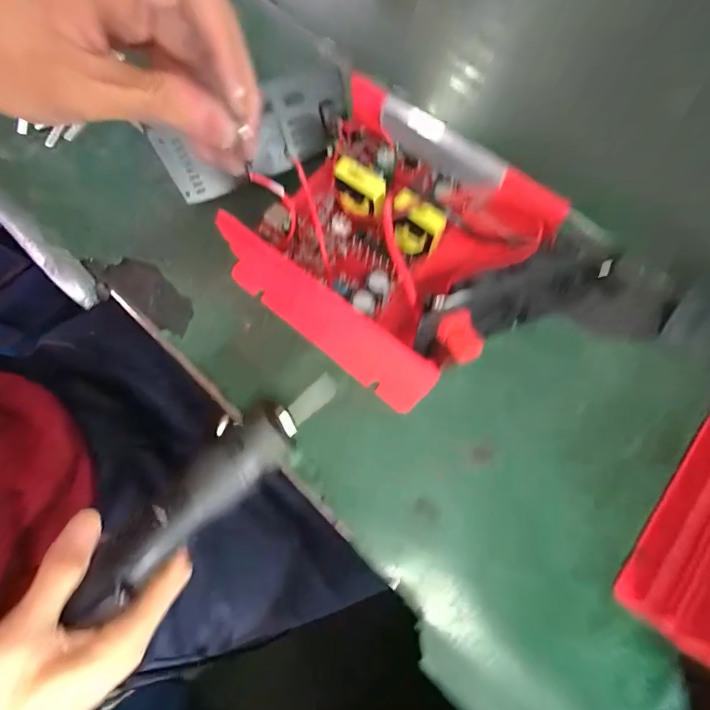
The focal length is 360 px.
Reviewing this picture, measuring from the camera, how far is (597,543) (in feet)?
0.730

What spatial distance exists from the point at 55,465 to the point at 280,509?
0.723ft

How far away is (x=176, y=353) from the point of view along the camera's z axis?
26.6 cm

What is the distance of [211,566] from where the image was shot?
388 mm

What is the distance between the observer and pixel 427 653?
0.720 feet

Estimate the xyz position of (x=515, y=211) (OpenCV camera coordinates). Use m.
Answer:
(0.103, -0.092, 0.233)

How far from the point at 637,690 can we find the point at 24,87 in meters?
0.406

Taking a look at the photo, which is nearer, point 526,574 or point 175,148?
point 526,574

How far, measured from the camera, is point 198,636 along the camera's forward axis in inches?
14.34

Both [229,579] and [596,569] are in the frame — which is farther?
[229,579]

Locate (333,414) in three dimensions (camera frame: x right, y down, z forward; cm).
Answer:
(-1.5, 4.1, 25.2)

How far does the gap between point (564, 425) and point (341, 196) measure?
0.211 meters

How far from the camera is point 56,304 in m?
0.724

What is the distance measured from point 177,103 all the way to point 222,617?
43.9 centimetres

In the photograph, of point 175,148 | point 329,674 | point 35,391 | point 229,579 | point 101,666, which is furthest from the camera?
point 329,674

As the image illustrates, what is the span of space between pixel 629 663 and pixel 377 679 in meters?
0.925

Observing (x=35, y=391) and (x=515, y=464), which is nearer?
(x=515, y=464)

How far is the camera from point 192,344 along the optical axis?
0.871 ft

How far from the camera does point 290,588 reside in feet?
1.328

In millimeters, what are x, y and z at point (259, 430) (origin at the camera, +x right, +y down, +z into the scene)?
(-57, 45, 216)

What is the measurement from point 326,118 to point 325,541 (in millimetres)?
423

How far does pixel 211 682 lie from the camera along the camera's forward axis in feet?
2.994

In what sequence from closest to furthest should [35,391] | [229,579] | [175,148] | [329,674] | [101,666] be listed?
1. [101,666]
2. [175,148]
3. [35,391]
4. [229,579]
5. [329,674]
